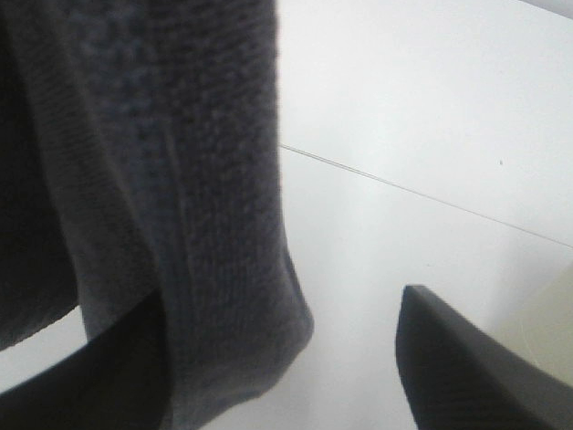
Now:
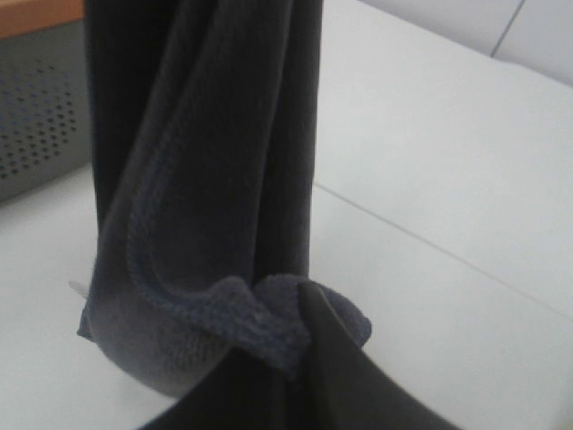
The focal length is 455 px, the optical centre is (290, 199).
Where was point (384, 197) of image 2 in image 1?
[287, 124]
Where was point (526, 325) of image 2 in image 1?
[449, 237]
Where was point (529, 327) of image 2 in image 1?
[452, 239]
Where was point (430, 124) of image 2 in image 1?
[328, 34]
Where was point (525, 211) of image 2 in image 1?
[436, 116]
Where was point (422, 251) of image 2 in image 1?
[335, 178]
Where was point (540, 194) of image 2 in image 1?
[449, 95]
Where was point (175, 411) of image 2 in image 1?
on the gripper
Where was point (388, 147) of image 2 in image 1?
[284, 66]
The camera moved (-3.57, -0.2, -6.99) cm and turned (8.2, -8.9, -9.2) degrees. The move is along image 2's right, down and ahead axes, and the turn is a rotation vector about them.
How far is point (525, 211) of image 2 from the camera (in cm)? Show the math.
In image 1: (436, 116)
Lens distortion: small
Without the rotation = (436, 116) rotated by (-8.2, 8.9, 9.2) degrees = (523, 210)
Parallax in x = 523 - 525 = -2 px, too small to triangulate
Estimated depth ≈ 61.3 cm
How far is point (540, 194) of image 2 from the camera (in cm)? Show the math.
In image 1: (449, 95)
Lens distortion: small
Without the rotation = (449, 95) rotated by (-8.2, 8.9, 9.2) degrees = (540, 190)
Parallax in y = 190 - 194 = -4 px, too small to triangulate
Estimated depth ≈ 64.7 cm
